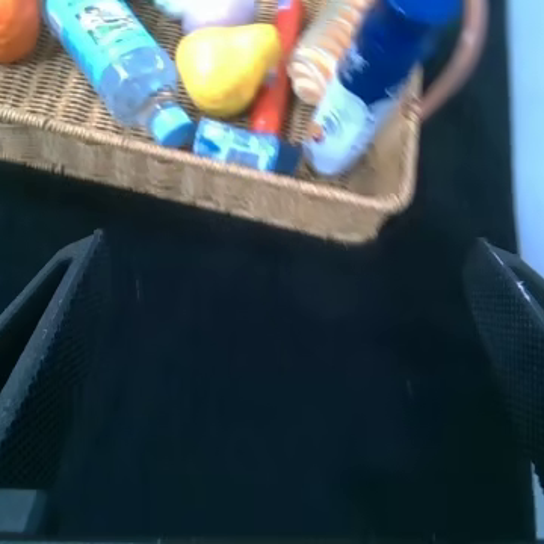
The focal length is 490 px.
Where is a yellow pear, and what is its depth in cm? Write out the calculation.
Position in the image: (228, 55)
Endpoints: (179, 75), (271, 68)
Span in pixels = sqrt((271 - 179)^2 + (75 - 68)^2) = 92 px
Actual span ≈ 7.5 cm
Depth = focal length * actual span / span in pixels = 490 * 7.5 / 92 = 39.9 cm
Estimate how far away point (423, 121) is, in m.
0.479
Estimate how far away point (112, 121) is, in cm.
41.2
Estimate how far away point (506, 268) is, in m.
0.109
